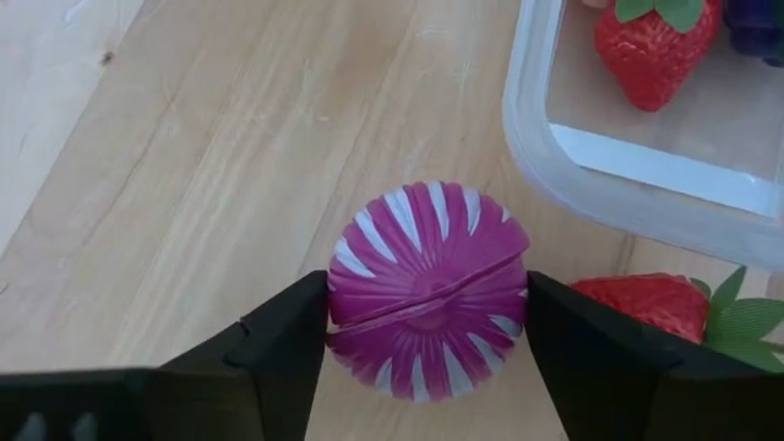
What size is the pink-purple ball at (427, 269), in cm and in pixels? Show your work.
Real size ≈ 5.2 cm
Edges: (424, 401), (430, 183)
Apparent size = sqrt((430 - 424)^2 + (401 - 183)^2) = 218 px
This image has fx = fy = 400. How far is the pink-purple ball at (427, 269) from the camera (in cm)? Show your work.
Distance = focal length * real size / apparent size = 400 * 5.2 / 218 = 9.5 cm
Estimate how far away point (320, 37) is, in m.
0.141
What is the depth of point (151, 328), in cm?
12.6
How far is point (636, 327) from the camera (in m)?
0.072
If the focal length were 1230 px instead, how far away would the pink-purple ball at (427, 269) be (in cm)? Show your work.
Distance = focal length * real size / apparent size = 1230 * 5.2 / 218 = 29.3 cm
